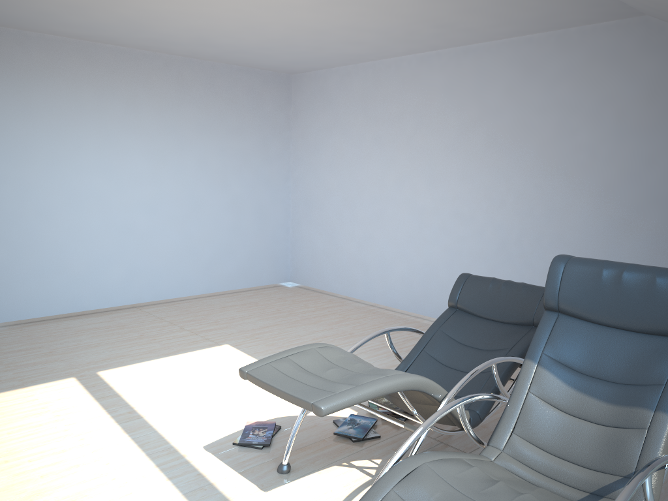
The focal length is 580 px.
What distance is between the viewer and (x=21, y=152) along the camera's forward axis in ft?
19.0

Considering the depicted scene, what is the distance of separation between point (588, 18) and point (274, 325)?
13.4 feet

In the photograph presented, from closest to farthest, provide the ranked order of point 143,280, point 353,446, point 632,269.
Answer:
point 632,269 → point 353,446 → point 143,280

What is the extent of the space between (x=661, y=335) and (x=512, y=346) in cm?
101

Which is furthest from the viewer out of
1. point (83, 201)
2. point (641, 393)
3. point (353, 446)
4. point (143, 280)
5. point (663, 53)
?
point (143, 280)

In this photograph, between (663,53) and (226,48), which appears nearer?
(663,53)

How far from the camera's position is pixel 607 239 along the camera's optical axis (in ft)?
16.4

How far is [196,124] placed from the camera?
278 inches

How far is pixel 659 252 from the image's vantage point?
4.70 m

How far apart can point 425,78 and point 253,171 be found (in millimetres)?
2623

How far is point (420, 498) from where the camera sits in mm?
2028

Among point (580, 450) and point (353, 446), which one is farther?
point (353, 446)

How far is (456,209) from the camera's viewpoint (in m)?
6.12

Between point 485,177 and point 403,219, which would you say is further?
point 403,219

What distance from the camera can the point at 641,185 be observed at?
4.76 meters

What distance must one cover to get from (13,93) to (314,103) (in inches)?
139

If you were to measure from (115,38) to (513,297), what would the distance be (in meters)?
4.76

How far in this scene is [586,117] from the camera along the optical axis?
5.05 metres

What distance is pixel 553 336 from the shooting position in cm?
277

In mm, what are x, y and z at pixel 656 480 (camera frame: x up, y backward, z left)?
(-872, -2195, -1224)

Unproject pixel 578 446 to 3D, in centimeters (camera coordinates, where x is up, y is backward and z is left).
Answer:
(-83, -245, -104)

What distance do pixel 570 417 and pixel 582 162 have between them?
10.5ft

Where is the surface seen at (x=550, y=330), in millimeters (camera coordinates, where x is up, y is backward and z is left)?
(-387, -2801, -1050)
